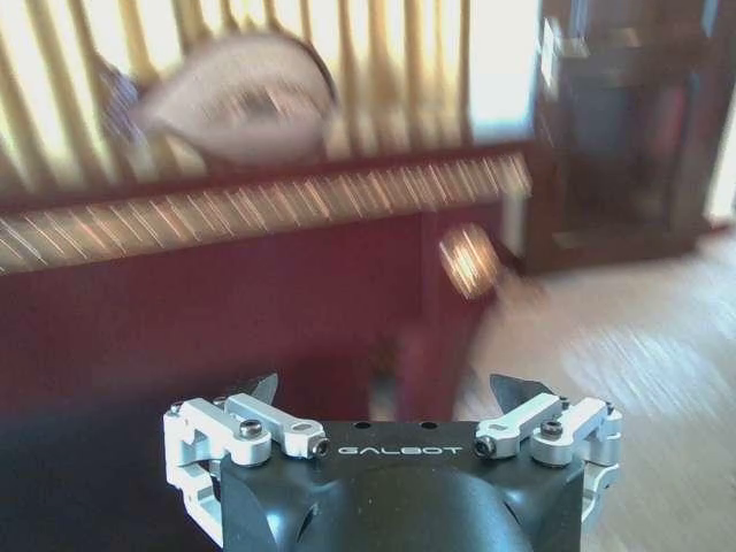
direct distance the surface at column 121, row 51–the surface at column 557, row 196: 6 ft.
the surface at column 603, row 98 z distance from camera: 5 ft.
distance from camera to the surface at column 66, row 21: 5 ft.
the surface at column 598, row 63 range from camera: 5 ft.
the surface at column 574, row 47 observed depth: 5 ft.
